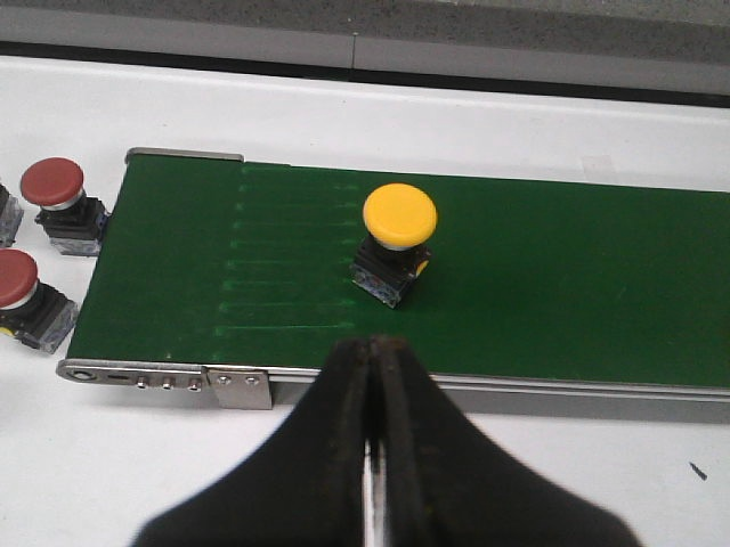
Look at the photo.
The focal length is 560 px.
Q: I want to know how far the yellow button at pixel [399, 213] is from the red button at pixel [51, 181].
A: 23.0 cm
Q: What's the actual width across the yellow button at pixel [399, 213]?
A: 3.7 cm
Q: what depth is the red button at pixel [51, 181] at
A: 35.9 cm
